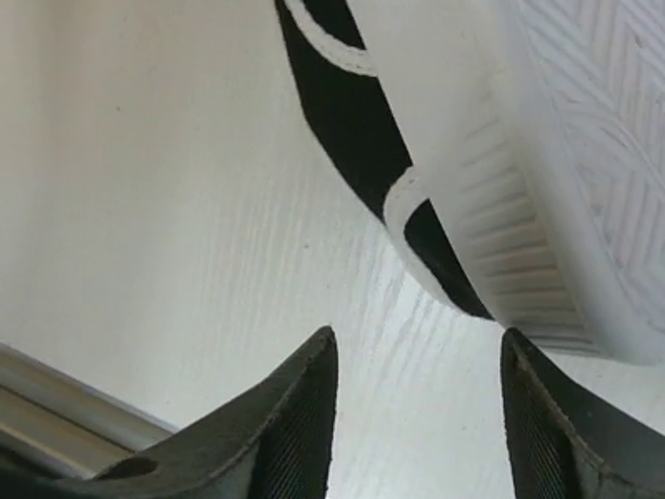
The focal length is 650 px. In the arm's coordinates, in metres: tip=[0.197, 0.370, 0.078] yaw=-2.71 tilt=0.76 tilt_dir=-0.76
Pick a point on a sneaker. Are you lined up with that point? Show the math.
Sneaker: pixel (507, 79)
Going straight down, the gripper lands at: (485, 285)
Error right in the picture ~ 0.024 m
Error up in the picture ~ 0.056 m
Picture right, in the arm's axes = (cos(yaw), sin(yaw)) = (cos(-2.71), sin(-2.71)) = (-0.908, -0.418)
Picture up, in the arm's axes = (-sin(yaw), cos(yaw)) = (0.418, -0.908)
Move = error right * picture right + error up * picture up = 0.024 * (-0.908, -0.418) + 0.056 * (0.418, -0.908) = (0.002, -0.061) m
New position = tip + move = (0.197, 0.370) + (0.002, -0.061) = (0.199, 0.309) m
Distance to move = sqrt(0.002**2 + (-0.061)**2) = 0.061 m
Lined up (within 0.02 m)? 0.061 >= 0.02, so no
